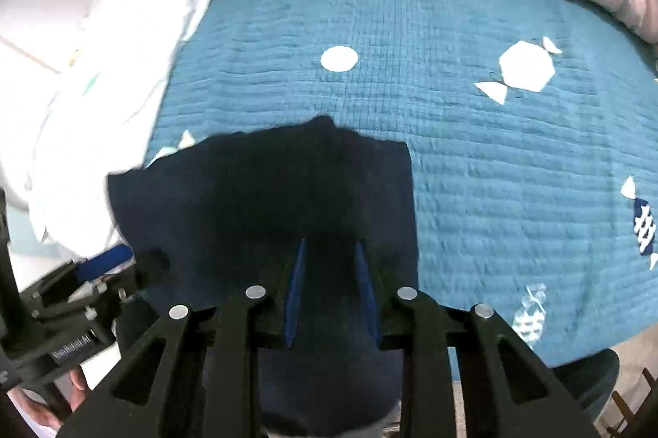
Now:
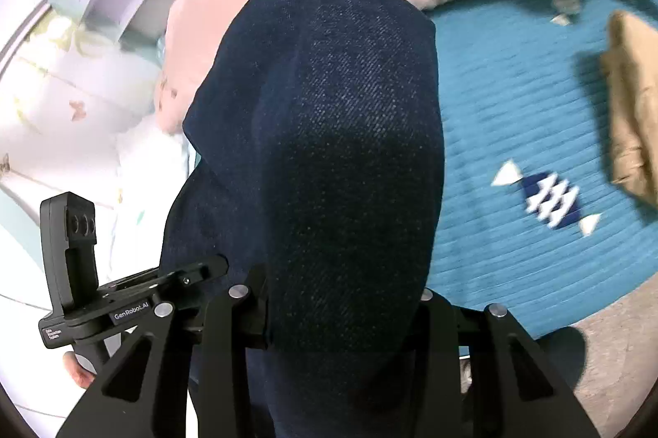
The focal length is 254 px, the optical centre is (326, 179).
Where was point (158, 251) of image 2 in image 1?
[98, 141]
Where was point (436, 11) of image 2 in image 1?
[584, 5]
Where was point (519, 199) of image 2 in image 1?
[632, 217]
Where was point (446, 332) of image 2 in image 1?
on the gripper
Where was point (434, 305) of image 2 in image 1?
on the gripper
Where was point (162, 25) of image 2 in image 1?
out of view
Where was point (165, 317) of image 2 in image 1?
on the gripper
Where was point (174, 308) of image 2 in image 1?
on the gripper
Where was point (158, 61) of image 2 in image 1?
out of view
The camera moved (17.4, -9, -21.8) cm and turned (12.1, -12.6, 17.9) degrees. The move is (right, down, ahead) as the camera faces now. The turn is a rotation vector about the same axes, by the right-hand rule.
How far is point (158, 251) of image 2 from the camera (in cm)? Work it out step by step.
Match in image 1: (98, 141)
Lens distortion: too large to triangulate
Depth by eye ≈ 59.4 cm
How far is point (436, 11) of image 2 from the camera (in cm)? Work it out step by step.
Match in image 1: (584, 5)
Lens distortion: too large to triangulate
Depth by eye ≈ 37.6 cm
